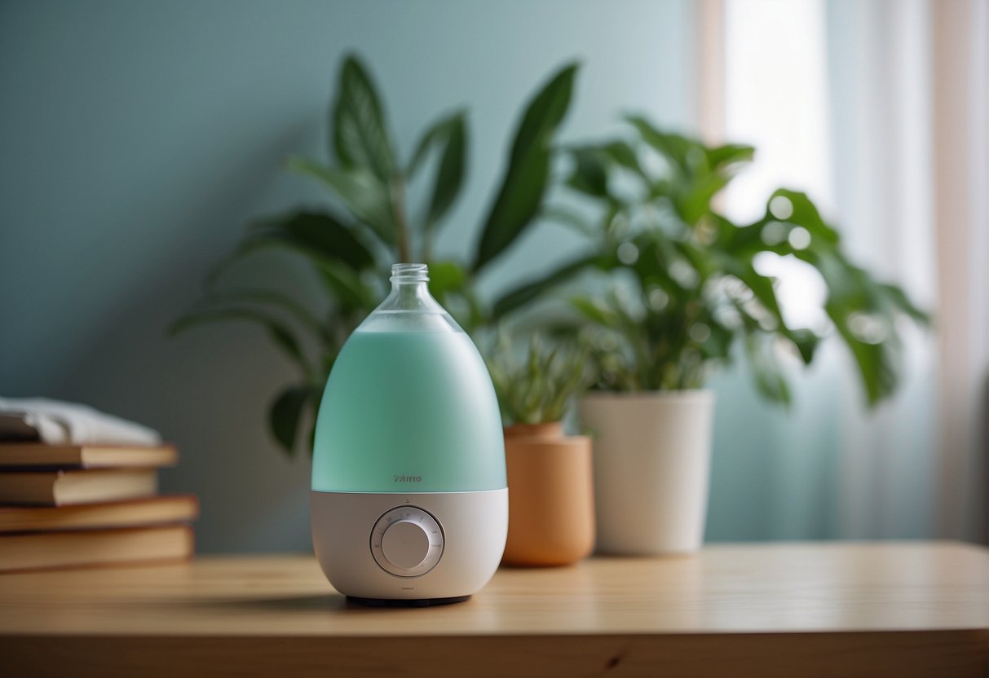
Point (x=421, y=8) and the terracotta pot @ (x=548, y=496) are 1.9 feet apart.
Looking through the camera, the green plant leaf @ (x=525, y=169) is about 4.2 feet away.
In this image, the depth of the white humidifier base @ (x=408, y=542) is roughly 3.0 feet.
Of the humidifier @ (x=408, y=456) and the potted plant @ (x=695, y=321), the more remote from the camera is the potted plant.
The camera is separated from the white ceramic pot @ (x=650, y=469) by 4.0 feet.
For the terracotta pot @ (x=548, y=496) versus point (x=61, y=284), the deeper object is point (x=61, y=284).
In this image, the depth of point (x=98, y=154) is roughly 4.6 feet.
